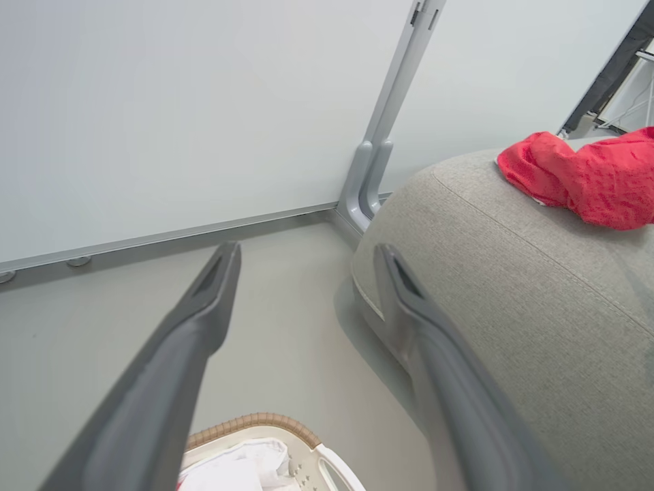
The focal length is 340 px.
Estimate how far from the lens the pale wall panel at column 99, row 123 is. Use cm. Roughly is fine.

around 40 centimetres

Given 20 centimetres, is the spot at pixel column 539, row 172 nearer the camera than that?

no

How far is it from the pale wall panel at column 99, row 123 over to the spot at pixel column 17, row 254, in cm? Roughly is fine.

around 24 centimetres

